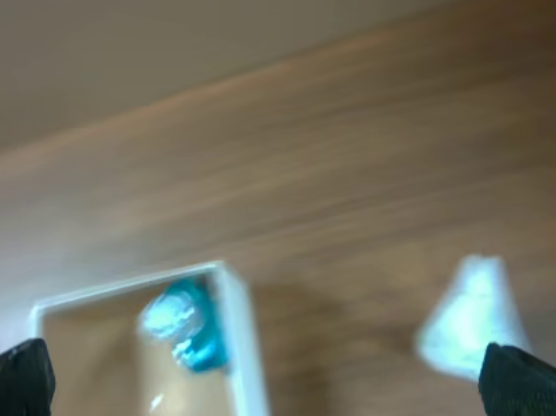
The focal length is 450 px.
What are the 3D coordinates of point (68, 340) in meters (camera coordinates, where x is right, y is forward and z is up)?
(-0.211, 0.451, -0.134)

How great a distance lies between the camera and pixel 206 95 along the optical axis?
1.972 feet

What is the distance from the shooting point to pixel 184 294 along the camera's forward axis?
14.55 inches

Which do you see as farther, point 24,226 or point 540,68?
point 24,226

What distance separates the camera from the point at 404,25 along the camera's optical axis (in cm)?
58.6

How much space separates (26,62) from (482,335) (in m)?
0.575

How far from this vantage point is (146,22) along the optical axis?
1.643 feet

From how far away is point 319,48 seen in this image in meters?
0.596

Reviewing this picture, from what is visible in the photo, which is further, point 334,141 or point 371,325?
point 334,141

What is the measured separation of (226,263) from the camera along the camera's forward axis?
50.8cm

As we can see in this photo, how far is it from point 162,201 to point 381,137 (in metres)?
0.278

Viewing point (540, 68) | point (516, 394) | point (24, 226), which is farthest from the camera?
point (24, 226)

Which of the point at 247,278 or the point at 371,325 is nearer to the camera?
the point at 371,325

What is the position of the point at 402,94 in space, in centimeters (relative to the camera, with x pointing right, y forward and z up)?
(15.3, 54.8, 14.0)

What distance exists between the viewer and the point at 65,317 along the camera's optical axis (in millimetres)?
445

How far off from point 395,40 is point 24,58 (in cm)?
45.3

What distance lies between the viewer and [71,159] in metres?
0.603

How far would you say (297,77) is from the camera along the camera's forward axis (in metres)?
0.586

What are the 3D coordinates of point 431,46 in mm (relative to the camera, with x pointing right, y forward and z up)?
(196, 566, 208)

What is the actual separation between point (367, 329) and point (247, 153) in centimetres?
25.2

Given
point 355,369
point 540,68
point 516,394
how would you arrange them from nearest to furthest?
point 516,394 → point 355,369 → point 540,68

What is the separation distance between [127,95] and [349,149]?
0.304 meters

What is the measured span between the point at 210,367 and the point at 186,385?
0.401 feet
